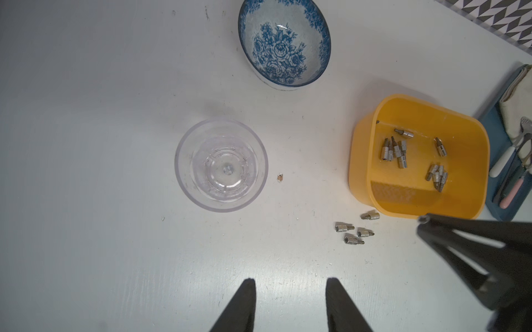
* **gripper lateral delta to the bowl near column 283, row 30 (centimetres):** right by 1.3
* **the shallow yellow plastic storage box near column 394, row 189 lateral offset from jaws (centimetres):** right by 22.0
* **Wrist-cam up/down from the tool axis toward the bowl near column 283, row 30:** up
* **the bowl near column 283, row 30 axial distance ahead of gripper (centimetres):** 25.9
